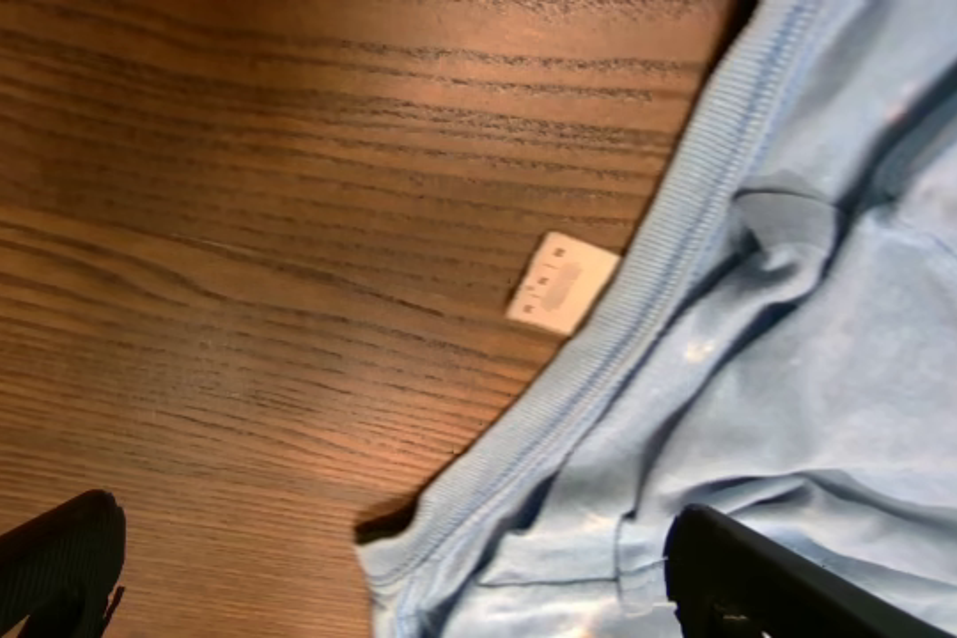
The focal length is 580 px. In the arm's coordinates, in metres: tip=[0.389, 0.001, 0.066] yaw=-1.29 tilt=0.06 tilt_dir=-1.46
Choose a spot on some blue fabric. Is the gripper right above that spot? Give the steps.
Blue fabric: at (748, 392)
Going straight down, the gripper lands at: (379, 322)
Offset right in the image ≈ 0.111 m
Offset up in the image ≈ -0.023 m
Image right, in the arm's axes = (cos(yaw), sin(yaw)) = (cos(-1.29), sin(-1.29)) = (0.277, -0.961)
Image up, in the arm's axes = (-sin(yaw), cos(yaw)) = (0.961, 0.277)
Move = offset right × image right + offset up × image up = 0.111 × (0.277, -0.961) + (-0.023) × (0.961, 0.277) = (0.009, -0.113) m
New position = tip + move = (0.389, 0.001) + (0.009, -0.113) = (0.398, -0.112) m
Distance to move = √(0.009² + (-0.113)²) = 0.113 m
Lined up (within 0.02 m)? 0.113 ≥ 0.02, so no
